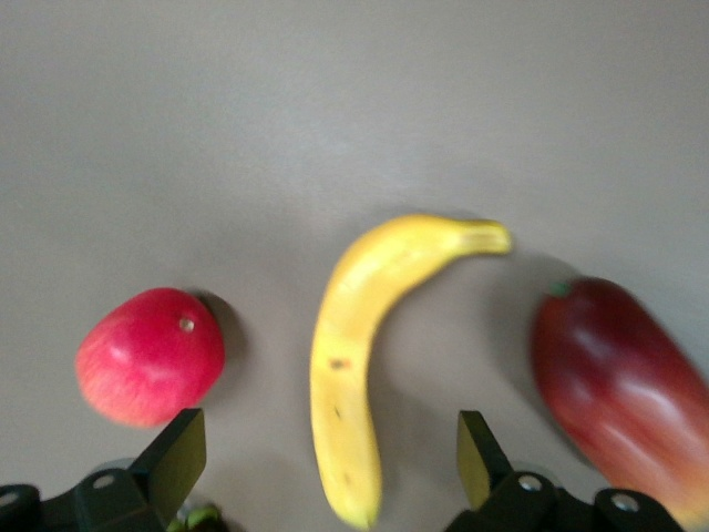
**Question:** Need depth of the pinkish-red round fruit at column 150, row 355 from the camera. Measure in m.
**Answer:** 0.225 m

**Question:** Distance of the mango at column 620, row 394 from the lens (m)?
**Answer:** 0.181 m

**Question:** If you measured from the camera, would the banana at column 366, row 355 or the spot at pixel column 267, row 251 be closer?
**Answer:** the banana at column 366, row 355

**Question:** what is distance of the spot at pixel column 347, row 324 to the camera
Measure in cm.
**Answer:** 22.3 cm

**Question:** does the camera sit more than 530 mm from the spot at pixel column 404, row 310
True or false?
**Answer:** false

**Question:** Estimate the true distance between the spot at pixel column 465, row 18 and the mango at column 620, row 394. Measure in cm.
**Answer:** 20.4 cm

